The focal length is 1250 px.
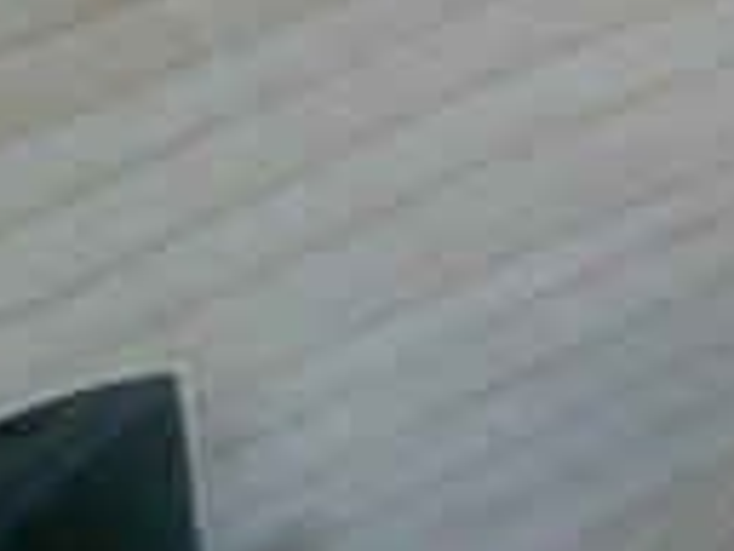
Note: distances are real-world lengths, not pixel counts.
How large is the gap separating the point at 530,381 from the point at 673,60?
37mm

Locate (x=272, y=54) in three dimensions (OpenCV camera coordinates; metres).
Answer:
(-0.008, -0.022, 0.133)

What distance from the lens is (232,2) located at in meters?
0.137

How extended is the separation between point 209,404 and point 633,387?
0.037 m

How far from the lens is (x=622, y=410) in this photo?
10.7 cm

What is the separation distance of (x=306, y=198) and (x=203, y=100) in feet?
0.052

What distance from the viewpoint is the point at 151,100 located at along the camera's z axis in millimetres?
133

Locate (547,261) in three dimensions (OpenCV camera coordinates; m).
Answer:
(0.017, -0.001, 0.116)

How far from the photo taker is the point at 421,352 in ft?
0.375

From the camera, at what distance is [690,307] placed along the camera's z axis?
0.110 metres

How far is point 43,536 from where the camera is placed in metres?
0.075

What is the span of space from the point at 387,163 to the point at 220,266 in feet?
0.060

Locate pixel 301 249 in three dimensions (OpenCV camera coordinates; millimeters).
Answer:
(-5, -2, 122)

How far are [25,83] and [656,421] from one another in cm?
7.2

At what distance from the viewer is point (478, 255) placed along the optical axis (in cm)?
11.8

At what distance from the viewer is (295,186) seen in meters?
0.125

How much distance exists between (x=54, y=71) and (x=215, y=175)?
0.021 m

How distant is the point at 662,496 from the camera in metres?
0.103
